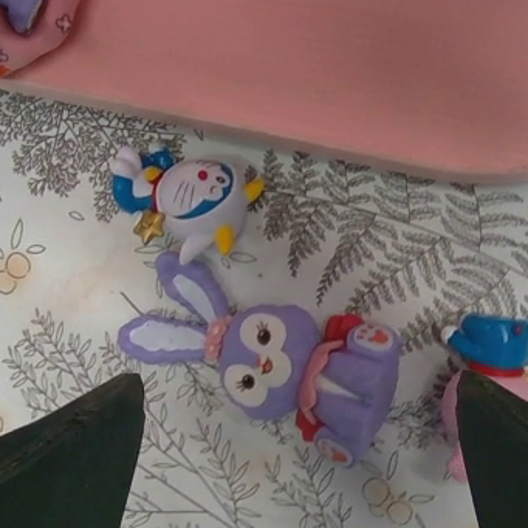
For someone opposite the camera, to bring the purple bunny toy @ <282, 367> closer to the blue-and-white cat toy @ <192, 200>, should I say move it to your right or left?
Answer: Right.
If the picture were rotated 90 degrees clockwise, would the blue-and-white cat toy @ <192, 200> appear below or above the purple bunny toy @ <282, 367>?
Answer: Above.
